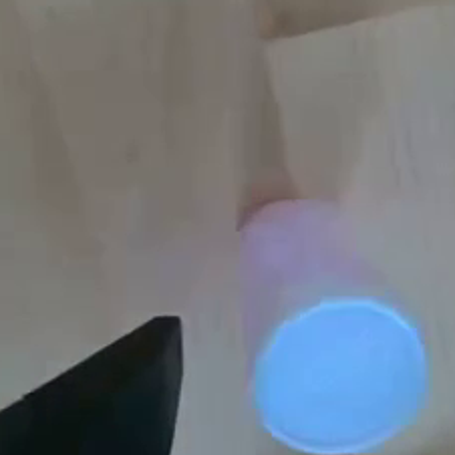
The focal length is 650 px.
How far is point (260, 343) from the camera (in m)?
0.094
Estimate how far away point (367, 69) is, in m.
0.141
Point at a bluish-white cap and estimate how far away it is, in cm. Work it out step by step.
Pixel: (339, 377)
Endpoints: (254, 376), (427, 376)
Apparent size = 427 - 254 = 173 px
Physical size ~ 2.6 cm
Distance = focal length * physical size / apparent size = 650 * 2.6 / 173 = 9.8 cm
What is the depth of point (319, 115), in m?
0.143
